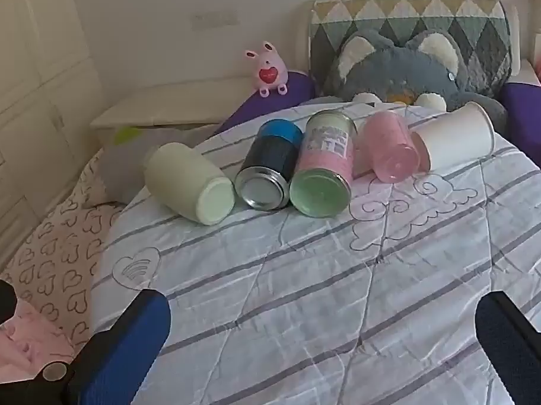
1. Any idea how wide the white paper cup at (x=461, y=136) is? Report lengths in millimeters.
64 mm
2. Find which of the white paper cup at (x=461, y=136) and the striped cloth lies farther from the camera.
the white paper cup
